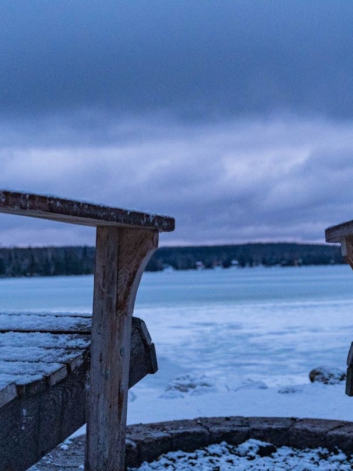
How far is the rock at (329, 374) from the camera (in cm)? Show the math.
Endpoints: (308, 374), (345, 378)
Physical size ~ 39.3 cm
Apparent size = sqrt((345 - 308)**2 + (378 - 374)**2) = 37 px
Focal length ~ 660 px
Distance = focal length * physical size / apparent size = 660 * 39.3 / 37 = 701.0 cm
